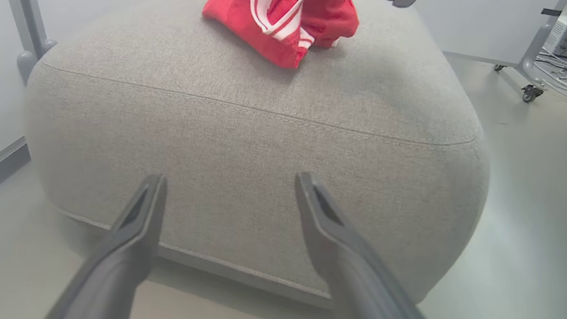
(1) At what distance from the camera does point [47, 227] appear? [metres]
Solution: approximately 0.537 metres
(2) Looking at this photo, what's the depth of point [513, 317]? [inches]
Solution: approximately 22.5 inches
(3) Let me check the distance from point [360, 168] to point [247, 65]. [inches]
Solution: approximately 6.2 inches
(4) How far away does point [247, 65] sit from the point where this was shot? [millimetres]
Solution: approximately 342 millimetres
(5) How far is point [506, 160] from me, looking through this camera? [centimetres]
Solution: approximately 96.2 centimetres
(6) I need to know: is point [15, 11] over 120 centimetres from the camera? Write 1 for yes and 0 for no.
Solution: 0
